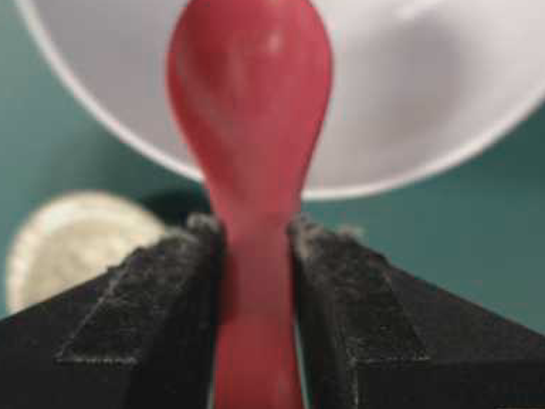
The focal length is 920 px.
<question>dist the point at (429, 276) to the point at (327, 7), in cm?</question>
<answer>about 9.2 centimetres</answer>
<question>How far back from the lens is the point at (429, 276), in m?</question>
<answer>about 0.294 metres</answer>
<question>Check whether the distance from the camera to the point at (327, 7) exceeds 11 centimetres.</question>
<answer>yes</answer>
